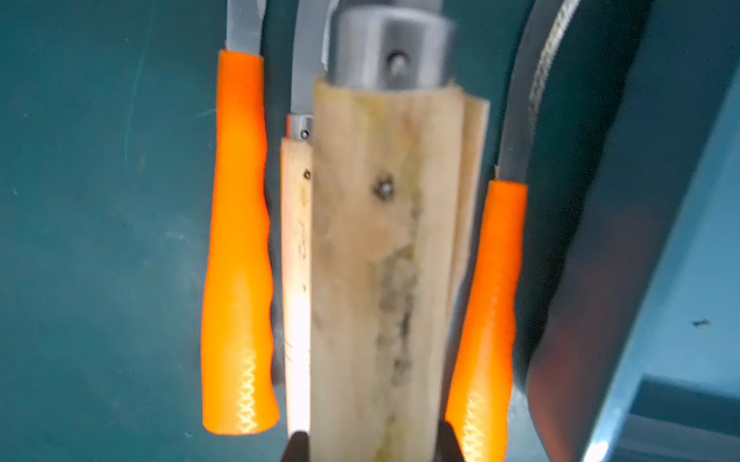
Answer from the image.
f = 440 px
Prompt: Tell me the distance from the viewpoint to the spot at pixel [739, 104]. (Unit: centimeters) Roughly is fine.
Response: Relative to the camera, the spot at pixel [739, 104] sits at a depth of 11 centimeters.

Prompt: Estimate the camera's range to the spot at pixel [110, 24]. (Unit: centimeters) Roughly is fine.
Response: Looking through the camera, the spot at pixel [110, 24] is about 15 centimeters away.

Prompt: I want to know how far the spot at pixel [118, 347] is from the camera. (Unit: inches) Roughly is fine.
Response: The estimated depth of the spot at pixel [118, 347] from the camera is 8 inches.

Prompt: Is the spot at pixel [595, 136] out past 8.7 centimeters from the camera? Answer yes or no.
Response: Yes

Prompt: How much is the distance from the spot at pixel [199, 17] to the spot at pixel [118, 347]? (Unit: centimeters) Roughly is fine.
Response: The spot at pixel [199, 17] and the spot at pixel [118, 347] sit about 14 centimeters from each other.

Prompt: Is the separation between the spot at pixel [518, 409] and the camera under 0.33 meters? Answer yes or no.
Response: Yes

